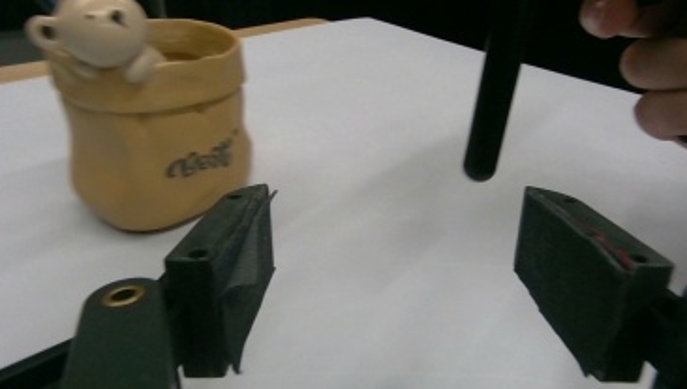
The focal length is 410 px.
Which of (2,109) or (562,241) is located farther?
(2,109)

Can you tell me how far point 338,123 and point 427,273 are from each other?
15.6cm

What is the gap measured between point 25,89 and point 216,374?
33.5 cm

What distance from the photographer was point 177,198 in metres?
0.184

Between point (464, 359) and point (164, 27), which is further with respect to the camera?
point (164, 27)

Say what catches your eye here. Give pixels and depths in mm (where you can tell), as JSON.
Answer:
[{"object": "tan ceramic holder", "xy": [158, 140], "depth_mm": 168}, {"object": "black handle", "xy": [496, 91]}]

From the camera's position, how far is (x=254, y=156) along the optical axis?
256mm

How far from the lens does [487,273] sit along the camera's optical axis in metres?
0.190

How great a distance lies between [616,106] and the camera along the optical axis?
0.397 meters

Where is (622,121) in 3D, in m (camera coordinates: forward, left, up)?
(0.364, -0.256, 0.067)

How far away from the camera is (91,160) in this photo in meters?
0.174

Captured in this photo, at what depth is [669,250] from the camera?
0.709ft

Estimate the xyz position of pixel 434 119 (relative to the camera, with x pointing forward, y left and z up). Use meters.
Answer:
(0.328, -0.074, 0.061)

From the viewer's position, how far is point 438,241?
206mm

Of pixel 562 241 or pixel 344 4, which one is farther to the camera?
pixel 344 4

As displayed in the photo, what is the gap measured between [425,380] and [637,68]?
0.491 ft

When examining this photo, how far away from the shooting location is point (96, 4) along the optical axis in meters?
0.135

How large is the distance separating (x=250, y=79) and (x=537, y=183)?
0.249 m
